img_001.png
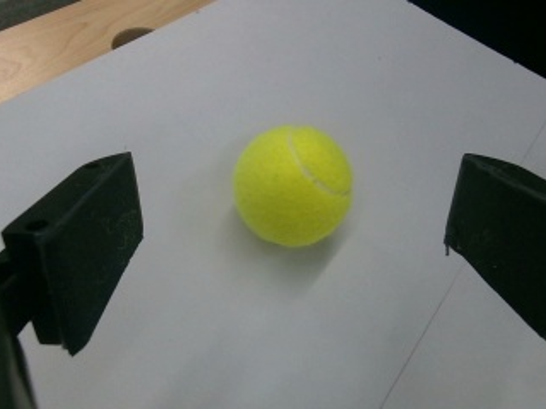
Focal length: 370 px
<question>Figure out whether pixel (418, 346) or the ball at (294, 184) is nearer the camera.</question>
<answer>The ball at (294, 184).</answer>
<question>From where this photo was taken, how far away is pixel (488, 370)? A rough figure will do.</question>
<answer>About 8 in.</answer>
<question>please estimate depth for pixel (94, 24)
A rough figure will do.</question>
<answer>About 13 in.</answer>
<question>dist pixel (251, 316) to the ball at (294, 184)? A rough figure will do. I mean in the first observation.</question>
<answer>About 3 in.</answer>
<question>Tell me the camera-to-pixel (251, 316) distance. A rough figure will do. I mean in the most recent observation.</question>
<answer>About 8 in.</answer>
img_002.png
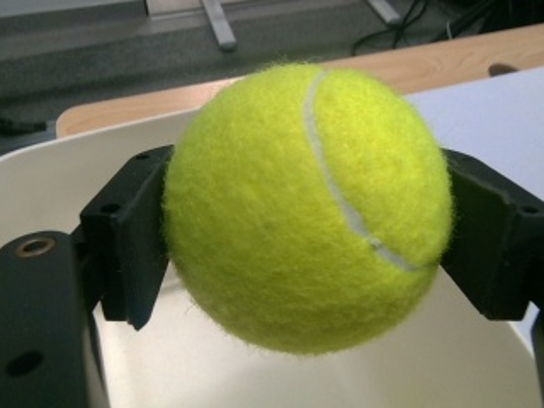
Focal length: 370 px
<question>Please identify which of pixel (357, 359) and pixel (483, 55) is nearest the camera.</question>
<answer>Pixel (357, 359).</answer>
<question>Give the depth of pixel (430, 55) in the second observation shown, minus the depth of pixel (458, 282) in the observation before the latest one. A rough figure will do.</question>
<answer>10 in.</answer>
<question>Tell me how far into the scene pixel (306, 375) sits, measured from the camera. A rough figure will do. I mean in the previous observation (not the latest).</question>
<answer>About 7 in.</answer>
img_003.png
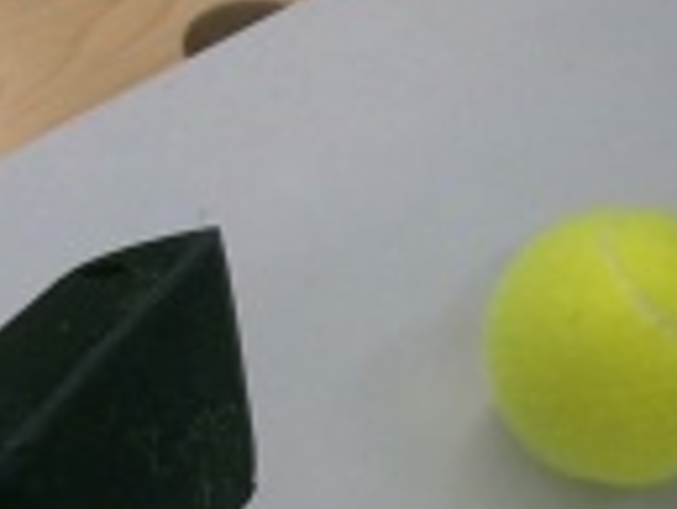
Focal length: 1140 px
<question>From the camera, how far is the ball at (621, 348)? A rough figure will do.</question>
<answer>About 10 in.</answer>
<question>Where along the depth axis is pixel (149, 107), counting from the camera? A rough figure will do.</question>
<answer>About 15 in.</answer>
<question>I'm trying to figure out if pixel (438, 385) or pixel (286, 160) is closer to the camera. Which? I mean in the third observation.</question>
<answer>Pixel (438, 385).</answer>
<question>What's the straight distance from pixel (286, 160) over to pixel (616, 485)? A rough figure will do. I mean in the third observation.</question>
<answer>About 6 in.</answer>
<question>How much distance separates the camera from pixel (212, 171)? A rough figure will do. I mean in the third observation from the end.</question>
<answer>About 10 in.</answer>
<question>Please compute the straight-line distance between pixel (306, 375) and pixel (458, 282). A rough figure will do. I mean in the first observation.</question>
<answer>About 5 in.</answer>
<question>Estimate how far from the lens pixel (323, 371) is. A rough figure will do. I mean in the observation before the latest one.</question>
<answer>About 10 in.</answer>
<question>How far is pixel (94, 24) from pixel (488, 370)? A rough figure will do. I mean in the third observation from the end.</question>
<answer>About 16 in.</answer>
